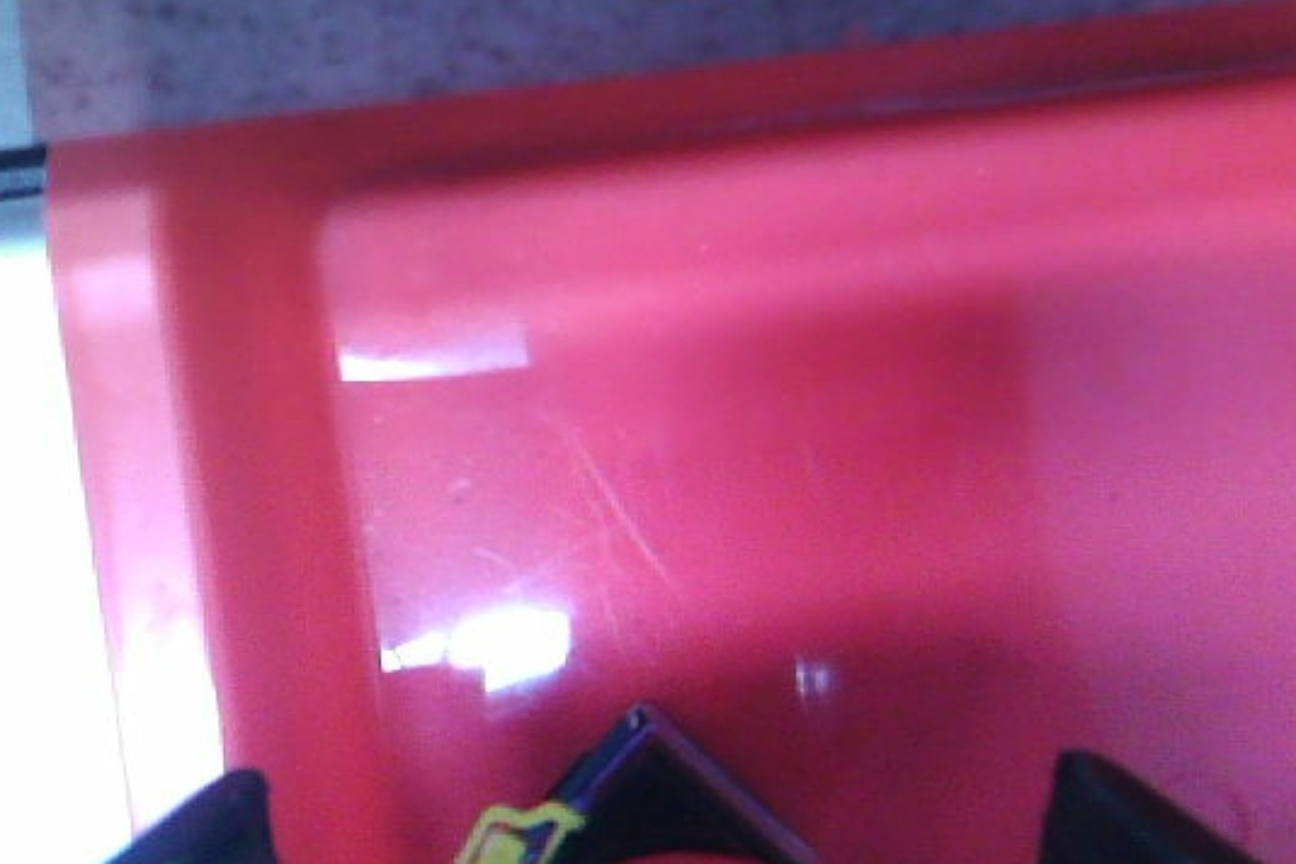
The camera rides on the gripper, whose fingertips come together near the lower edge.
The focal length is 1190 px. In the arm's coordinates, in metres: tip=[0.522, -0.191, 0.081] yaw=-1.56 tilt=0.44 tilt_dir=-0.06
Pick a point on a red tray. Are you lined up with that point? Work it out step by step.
Red tray: pixel (947, 411)
Where the gripper would land: (688, 855)
Gap right in the picture ≈ 0.042 m
Gap up in the picture ≈ 0.053 m
Picture right, in the arm's axes = (cos(yaw), sin(yaw)) = (cos(-1.56), sin(-1.56)) = (0.011, -1.000)
Picture up, in the arm's axes = (-sin(yaw), cos(yaw)) = (1.000, 0.011)
Move = gap right × picture right + gap up × picture up = 0.042 × (0.011, -1.000) + 0.053 × (1.000, 0.011) = (0.053, -0.041) m
Target = tip + move = (0.522, -0.191) + (0.053, -0.041) = (0.575, -0.232) m
Distance to move = √(0.053² + (-0.041)²) = 0.067 m
Lined up (within 0.02 m)? 0.067 ≥ 0.02, so no
